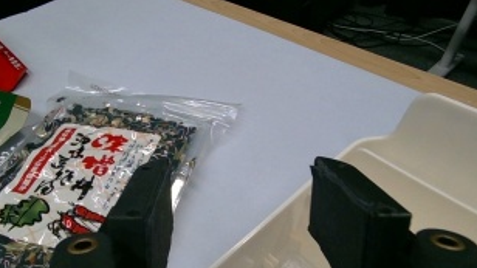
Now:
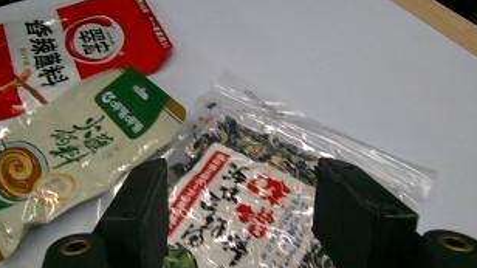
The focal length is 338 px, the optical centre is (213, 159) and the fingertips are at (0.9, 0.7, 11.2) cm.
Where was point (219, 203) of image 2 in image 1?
[67, 161]
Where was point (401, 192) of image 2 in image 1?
[215, 121]
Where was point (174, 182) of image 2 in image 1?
[26, 155]
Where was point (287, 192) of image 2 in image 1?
[125, 141]
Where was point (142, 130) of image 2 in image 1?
out of view
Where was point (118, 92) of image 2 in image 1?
out of view
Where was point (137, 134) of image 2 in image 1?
out of view
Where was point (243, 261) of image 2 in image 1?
[89, 194]
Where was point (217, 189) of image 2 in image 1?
[66, 153]
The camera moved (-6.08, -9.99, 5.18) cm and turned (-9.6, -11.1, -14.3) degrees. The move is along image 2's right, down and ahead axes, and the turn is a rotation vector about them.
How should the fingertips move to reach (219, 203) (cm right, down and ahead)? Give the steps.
Match in image 1: (67, 161)
Lens distortion: small
With the camera's turn undone = (67, 161) rotated by (9.6, 11.1, 14.3) degrees = (148, 79)
Disparity in y = 79 − 203 = -124 px
Pixels from centre = 79 − 159 = -80 px
Depth = (focal length × move down − pixels from centre × move ahead) / disparity = (338 × (-9.99) − (-80) × 5.18) / (-124) = (-3376.62 − (-414.4)) / (-124) = -2962.22 / (-124) = 23.9 cm
Right of the camera = (x − centre x) × depth / focal length = (219 − 213) × 23.9 / 338 = 0.4 cm
Down from the camera = (y − centre y) × depth / focal length = (203 − 159) × 23.9 / 338 = 3.1 cm
Offset = (right, down, depth) − fingertips = (0.4, 3.1, 23.9) − (0.9, 0.7, 11.2) = (-0.5, 2.4, 12.7) cm
Between the fingers? no
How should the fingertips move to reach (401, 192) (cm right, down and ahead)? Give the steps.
Match in image 1: (215, 121)
Lens distortion: small
With the camera's turn undone = (215, 121) rotated by (9.6, 11.1, 14.3) degrees = (299, 71)
Disparity in y = 71 − 192 = -121 px
Pixels from centre = 71 − 159 = -88 px
Depth = (focal length × move down − pixels from centre × move ahead) / disparity = (338 × (-9.99) − (-88) × 5.18) / (-121) = (-3376.62 − (-455.84)) / (-121) = -2920.78 / (-121) = 24.1 cm
Right of the camera ≈ 13.6 cm
Down from the camera ≈ 2.4 cm
Offset = (right, down, depth) − fingertips = (13.6, 2.4, 24.1) − (0.9, 0.7, 11.2) = (12.7, 1.7, 12.9) cm
Between the fingers? no
